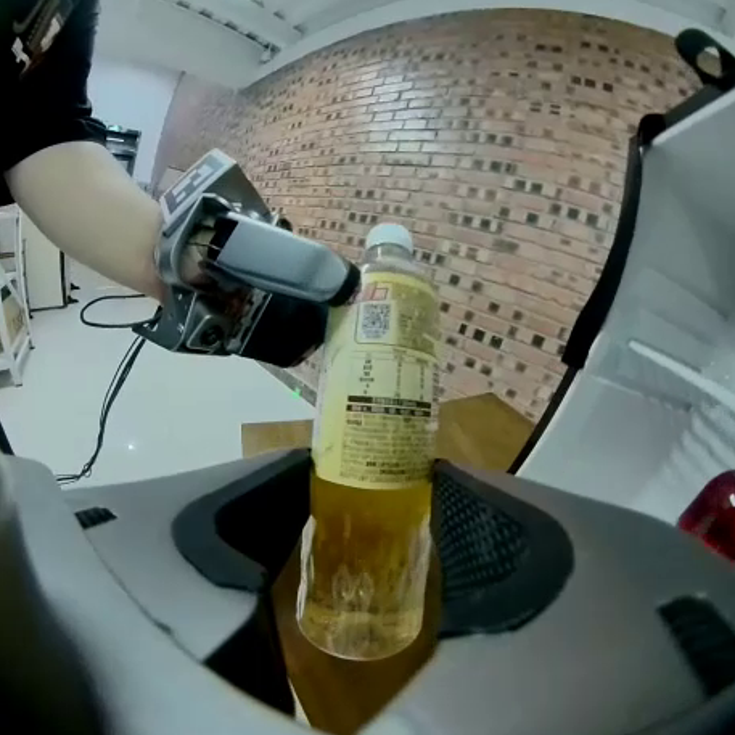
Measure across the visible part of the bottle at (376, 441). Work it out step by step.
Real span ~ 5.0 cm
Edge pixels: (313, 435), (435, 448)
Apparent span = sqrt((435 - 313)**2 + (448 - 435)**2) = 123 px
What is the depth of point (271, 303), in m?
0.15
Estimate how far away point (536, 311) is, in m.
0.82
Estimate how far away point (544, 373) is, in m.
0.83
